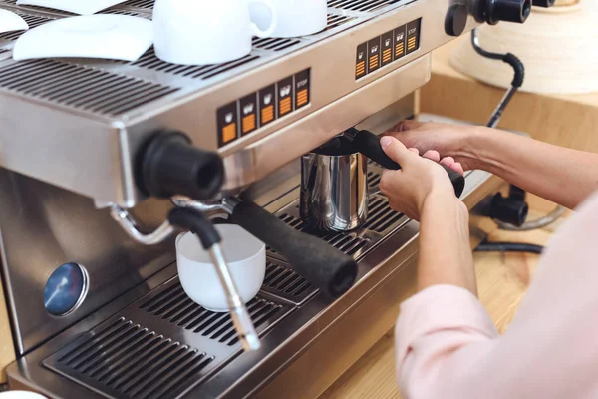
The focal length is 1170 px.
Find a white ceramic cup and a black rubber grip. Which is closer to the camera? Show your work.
White ceramic cup: at (206, 273), depth ≈ 136.2 cm
Black rubber grip: at (300, 249), depth ≈ 117.6 cm
Compare the depths: 117.6 < 136.2
Closer: black rubber grip
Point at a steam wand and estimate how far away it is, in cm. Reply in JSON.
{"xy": [221, 269], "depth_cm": 112.1}
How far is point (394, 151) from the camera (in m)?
1.391
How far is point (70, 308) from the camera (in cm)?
137.8
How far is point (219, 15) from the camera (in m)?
1.160
